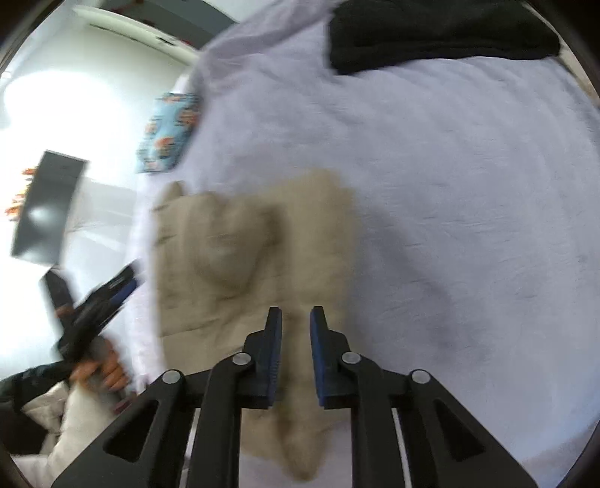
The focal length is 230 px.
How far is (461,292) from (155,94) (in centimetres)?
149.5

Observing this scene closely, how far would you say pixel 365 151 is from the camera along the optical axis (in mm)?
187

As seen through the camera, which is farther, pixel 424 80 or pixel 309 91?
pixel 309 91

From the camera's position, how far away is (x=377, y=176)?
0.182m

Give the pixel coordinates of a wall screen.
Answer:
(44, 210)

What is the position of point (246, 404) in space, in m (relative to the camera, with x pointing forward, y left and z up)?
(0.064, 0.016, -0.049)

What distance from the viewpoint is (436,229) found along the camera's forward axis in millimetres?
157

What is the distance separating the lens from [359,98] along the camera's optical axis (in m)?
0.195

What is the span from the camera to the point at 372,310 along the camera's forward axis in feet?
0.599

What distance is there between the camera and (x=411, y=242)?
0.547 ft

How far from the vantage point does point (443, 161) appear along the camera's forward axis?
0.497 ft

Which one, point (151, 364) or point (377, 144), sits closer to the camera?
point (377, 144)

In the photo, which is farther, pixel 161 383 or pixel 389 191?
pixel 389 191

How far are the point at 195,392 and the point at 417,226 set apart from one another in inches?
7.07

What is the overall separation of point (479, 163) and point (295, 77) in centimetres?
26.8

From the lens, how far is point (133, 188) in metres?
1.006

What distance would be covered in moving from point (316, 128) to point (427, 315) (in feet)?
0.701

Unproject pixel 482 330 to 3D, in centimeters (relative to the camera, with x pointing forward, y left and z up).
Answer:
(12.7, -14.4, -5.6)
